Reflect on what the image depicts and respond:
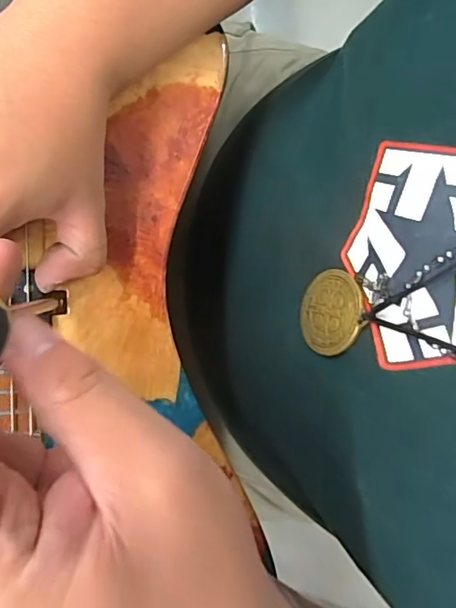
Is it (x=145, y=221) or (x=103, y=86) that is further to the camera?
(x=145, y=221)

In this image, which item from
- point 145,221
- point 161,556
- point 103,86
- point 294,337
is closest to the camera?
point 161,556

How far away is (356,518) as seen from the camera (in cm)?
26.4

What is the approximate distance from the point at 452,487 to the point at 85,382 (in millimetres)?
140

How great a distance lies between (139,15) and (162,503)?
203mm

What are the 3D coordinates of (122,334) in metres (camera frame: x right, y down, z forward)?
(-0.060, 0.014, 0.269)

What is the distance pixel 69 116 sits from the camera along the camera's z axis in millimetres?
201

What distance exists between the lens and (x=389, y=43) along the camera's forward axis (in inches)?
9.56

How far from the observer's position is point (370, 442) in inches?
9.64

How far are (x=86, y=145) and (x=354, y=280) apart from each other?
151 mm

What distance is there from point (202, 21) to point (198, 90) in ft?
0.14

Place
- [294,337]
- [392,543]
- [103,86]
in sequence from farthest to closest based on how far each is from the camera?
[294,337]
[392,543]
[103,86]

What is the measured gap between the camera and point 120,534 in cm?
13.4

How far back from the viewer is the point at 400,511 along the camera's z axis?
0.24m

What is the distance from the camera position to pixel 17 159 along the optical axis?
186 millimetres

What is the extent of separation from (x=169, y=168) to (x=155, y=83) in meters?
0.05

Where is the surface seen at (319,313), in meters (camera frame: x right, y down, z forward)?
(0.044, 0.000, 0.289)

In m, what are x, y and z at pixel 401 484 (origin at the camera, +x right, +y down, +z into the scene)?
(0.061, 0.064, 0.234)

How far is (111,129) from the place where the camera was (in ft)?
0.86

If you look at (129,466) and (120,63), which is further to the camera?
(120,63)

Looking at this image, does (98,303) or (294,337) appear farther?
(294,337)

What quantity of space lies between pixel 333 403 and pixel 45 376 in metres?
0.16

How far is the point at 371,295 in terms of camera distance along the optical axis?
0.26m
